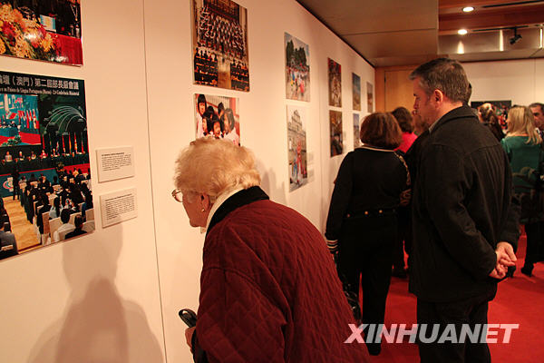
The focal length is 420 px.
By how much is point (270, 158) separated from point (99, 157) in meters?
1.69

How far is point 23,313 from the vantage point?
1324mm

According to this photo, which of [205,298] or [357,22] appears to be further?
[357,22]

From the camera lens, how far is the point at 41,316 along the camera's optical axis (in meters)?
1.38

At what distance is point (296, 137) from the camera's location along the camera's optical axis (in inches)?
147

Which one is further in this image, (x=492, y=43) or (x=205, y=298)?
(x=492, y=43)

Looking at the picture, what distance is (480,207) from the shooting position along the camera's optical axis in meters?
1.88

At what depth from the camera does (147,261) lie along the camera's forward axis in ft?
6.24

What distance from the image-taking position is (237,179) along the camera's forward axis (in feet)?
4.46

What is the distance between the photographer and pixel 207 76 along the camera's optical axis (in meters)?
2.30

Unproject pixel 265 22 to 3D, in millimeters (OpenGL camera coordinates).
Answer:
(-50, 1160, -3029)

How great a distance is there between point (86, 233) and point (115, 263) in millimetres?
216

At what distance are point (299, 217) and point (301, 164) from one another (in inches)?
101

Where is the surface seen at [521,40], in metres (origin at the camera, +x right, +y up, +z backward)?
(4.75, 2.68, -7.91)

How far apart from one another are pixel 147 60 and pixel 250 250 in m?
1.13

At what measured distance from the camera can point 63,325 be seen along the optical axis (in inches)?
58.1

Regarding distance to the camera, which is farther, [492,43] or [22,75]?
[492,43]

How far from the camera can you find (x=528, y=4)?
6.44 m

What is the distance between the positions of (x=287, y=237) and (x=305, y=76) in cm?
300

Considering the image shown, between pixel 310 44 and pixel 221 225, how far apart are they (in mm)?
3408

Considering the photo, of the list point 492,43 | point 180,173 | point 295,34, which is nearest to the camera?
point 180,173

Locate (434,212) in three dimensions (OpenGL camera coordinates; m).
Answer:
(0.74, -0.14, -1.88)

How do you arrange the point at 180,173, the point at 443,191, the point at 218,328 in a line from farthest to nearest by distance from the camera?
the point at 443,191 → the point at 180,173 → the point at 218,328
